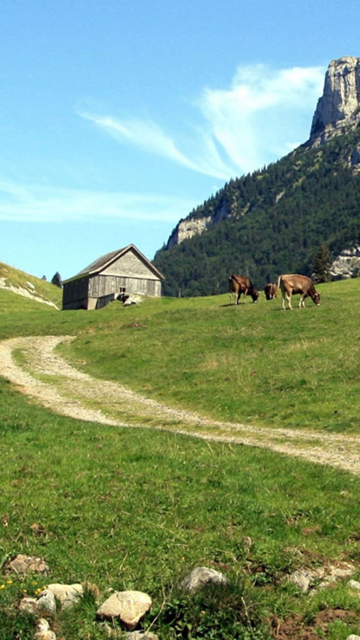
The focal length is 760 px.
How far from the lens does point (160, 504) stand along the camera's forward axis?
559 inches

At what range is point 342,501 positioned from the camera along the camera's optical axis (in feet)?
49.3

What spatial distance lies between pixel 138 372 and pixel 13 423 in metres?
18.3

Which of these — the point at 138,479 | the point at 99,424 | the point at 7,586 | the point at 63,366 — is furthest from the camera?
the point at 63,366

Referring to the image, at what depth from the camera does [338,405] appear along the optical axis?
1074 inches

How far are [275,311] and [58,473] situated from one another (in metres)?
39.1

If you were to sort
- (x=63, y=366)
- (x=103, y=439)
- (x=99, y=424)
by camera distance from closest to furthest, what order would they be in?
(x=103, y=439), (x=99, y=424), (x=63, y=366)

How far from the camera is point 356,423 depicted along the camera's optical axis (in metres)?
24.8

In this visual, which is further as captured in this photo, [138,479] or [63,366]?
[63,366]

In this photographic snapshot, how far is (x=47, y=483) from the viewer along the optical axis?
14.8 meters

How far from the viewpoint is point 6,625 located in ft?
30.9

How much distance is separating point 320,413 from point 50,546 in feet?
52.7

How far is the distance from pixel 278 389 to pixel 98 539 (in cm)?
1911

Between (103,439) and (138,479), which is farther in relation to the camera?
(103,439)

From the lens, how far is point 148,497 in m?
14.4

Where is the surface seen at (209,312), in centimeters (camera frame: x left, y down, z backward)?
(-230, -54, -5895)

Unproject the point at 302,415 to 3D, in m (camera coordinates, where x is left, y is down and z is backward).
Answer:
(-4.28, 3.36, -26.82)

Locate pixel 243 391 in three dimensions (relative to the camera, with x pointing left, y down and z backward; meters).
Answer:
(-2.63, 2.96, -31.73)

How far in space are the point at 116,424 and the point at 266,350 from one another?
16117 mm

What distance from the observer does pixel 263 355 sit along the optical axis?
38.8 metres

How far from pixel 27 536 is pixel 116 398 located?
812 inches

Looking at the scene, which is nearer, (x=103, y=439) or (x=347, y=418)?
(x=103, y=439)

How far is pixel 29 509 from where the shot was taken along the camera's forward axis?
1344 cm
